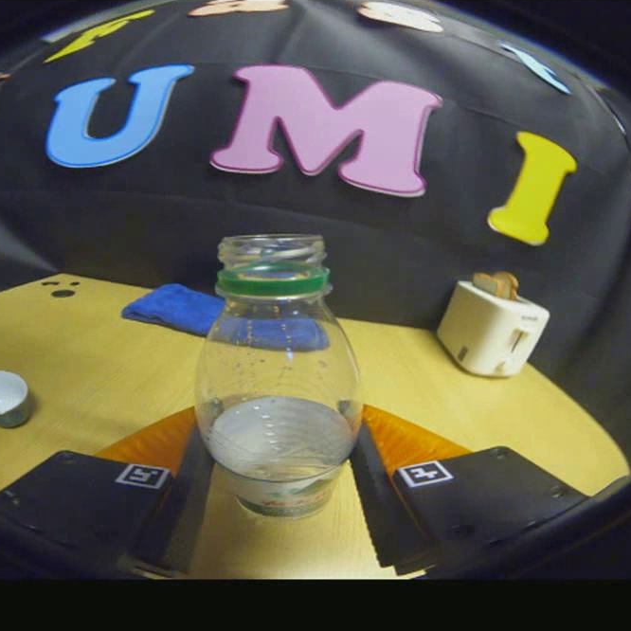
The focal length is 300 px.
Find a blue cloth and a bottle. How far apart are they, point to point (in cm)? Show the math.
Blue cloth: pixel (174, 307), depth ≈ 57.3 cm
Bottle: pixel (279, 406), depth ≈ 9.9 cm
Gap in the image plane ≈ 20.9 cm
Depth gap = 57.3 − 9.9 = 47.4 cm
Distance = √(gap in the image plane² + depth gap²) = √(20.9² + 47.4²) = 51.8 cm
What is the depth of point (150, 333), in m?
0.499
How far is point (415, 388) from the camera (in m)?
0.396
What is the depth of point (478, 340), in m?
0.424
